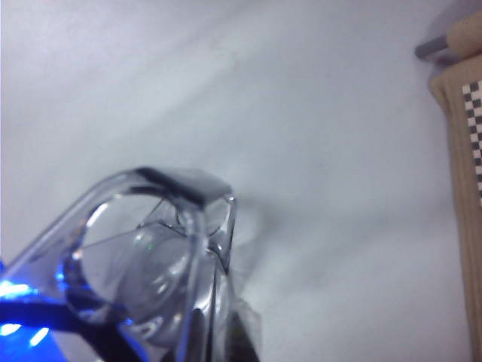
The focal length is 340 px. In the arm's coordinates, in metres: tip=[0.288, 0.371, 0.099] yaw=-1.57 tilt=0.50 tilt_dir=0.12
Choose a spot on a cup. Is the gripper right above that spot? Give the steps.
Cup: pixel (135, 248)
Spot straight below the gripper: (237, 252)
Offset right in the image ≈ -0.048 m
Offset up in the image ≈ 0.000 m
Image right, in the arm's axes = (cos(yaw), sin(yaw)) = (cos(-1.57), sin(-1.57)) = (0.001, -1.000)
Image up, in the arm's axes = (-sin(yaw), cos(yaw)) = (1.000, 0.001)
Move = offset right · image right + offset up · image up = -0.048 · (0.001, -1.000) + 0.000 · (1.000, 0.001) = (0.000, 0.048) m
New position = tip + move = (0.288, 0.371) + (0.000, 0.048) = (0.288, 0.419) m
Distance to move = √(0.000² + 0.048²) = 0.048 m
Lined up (within 0.02 m)? 0.048 ≥ 0.02, so no
